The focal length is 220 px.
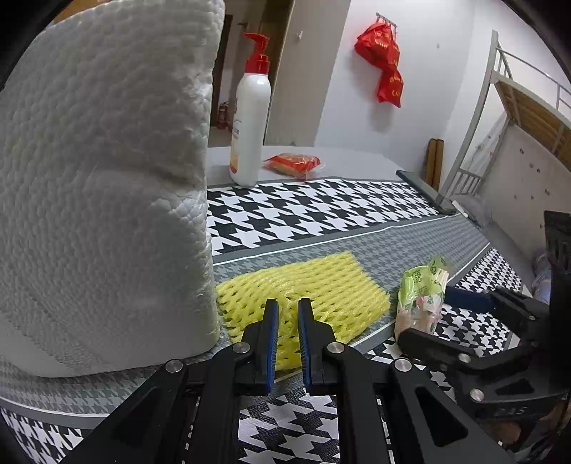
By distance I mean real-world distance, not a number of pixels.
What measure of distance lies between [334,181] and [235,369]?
323 mm

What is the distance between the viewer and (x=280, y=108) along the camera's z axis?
1559 mm

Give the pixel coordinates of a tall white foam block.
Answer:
(104, 186)

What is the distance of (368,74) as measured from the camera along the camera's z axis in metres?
1.007

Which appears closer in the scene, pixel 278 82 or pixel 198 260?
pixel 198 260

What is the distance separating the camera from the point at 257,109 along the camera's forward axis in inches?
8.25

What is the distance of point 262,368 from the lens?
0.070m

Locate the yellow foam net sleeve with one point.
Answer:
[303,286]

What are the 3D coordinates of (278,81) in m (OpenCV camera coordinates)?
(-0.077, -1.444, 1.495)

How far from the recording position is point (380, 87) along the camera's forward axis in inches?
42.55

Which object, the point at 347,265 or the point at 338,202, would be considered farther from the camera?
the point at 338,202

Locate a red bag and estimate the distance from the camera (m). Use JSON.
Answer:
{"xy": [387, 73], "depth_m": 0.985}

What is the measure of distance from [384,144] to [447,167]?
0.998m

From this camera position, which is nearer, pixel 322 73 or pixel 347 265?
pixel 347 265

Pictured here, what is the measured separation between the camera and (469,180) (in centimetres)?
126.0

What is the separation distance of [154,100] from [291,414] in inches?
5.96

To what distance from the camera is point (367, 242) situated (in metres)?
0.238

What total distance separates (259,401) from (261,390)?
61mm

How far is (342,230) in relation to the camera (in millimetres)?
246

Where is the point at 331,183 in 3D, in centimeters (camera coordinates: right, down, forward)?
(6.9, -10.1, 32.9)
